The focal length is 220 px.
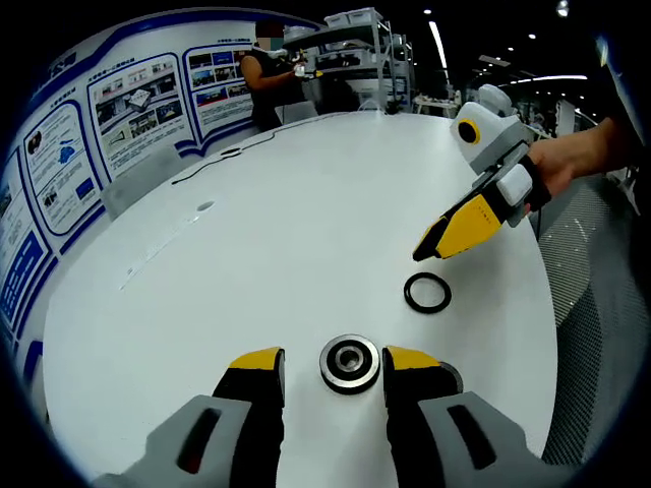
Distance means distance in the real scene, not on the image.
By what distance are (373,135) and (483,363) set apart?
0.741 m

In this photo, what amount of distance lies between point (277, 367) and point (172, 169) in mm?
1035

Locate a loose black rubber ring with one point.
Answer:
(426, 294)

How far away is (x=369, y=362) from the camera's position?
13.1 cm

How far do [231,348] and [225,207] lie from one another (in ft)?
0.962

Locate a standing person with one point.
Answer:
(270,60)

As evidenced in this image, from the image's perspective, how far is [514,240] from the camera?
8.67 inches

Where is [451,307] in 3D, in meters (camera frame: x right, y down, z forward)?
(0.110, 0.053, 0.170)

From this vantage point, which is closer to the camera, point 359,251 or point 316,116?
point 359,251

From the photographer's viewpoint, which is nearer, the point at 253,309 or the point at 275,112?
the point at 253,309

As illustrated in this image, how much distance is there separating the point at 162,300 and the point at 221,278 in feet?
0.316

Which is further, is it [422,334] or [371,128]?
[371,128]

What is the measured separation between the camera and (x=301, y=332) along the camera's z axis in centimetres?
17.3

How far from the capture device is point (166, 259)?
0.276 meters

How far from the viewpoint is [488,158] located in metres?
0.157

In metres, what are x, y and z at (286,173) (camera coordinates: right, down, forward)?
(-0.102, -0.174, 0.464)

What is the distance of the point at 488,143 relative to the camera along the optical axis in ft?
0.472

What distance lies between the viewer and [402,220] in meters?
0.277

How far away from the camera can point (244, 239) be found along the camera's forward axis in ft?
0.938
